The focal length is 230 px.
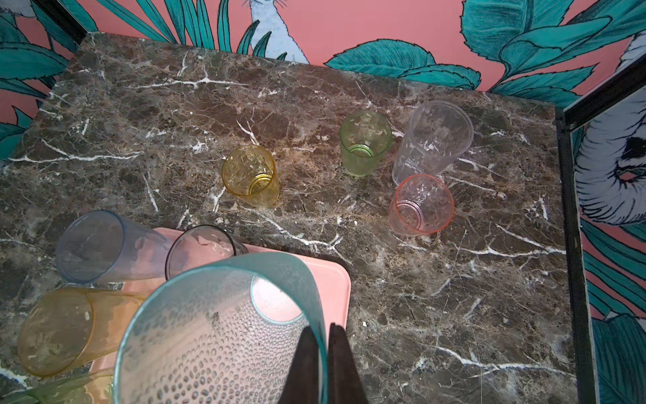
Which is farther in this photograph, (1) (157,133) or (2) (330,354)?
(1) (157,133)

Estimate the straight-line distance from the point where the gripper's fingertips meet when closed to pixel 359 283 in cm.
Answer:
30.7

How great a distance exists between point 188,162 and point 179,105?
140mm

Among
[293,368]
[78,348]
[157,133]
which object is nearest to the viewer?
[293,368]

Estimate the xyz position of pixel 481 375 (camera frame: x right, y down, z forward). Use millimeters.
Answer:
(245, 235, 343)

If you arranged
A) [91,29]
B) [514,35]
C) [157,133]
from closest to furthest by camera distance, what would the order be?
[514,35]
[157,133]
[91,29]

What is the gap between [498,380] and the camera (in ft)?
1.117

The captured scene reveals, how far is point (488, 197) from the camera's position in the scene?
1.378ft

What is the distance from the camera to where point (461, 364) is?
0.348 metres

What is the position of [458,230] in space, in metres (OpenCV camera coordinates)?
(0.247, 0.035, 0.405)

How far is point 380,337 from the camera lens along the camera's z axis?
0.362 m

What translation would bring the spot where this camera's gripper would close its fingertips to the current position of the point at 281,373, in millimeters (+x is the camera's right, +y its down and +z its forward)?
(-21, 34, 31)

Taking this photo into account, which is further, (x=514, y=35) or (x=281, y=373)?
(x=514, y=35)

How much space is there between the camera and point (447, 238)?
40.2cm

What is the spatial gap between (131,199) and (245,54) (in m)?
0.387

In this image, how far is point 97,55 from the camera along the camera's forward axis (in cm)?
55.3

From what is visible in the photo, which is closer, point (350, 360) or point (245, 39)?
point (350, 360)

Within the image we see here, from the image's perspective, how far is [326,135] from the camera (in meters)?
0.469

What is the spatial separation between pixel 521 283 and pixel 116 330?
0.591 meters

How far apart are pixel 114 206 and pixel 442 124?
1.970 feet

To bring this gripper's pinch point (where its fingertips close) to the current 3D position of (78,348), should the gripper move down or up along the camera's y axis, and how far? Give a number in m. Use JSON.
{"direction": "down", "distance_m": 0.089}

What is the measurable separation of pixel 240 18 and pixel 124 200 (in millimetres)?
420

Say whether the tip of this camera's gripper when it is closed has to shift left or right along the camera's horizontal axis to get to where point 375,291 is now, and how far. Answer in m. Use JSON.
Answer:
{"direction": "right", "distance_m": 0.093}

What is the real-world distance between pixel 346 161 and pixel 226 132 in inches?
10.55

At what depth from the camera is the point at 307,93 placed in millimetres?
499

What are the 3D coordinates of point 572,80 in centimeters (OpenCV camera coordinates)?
(48.7, -23.3, 43.9)

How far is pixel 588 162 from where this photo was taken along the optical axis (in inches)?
18.05
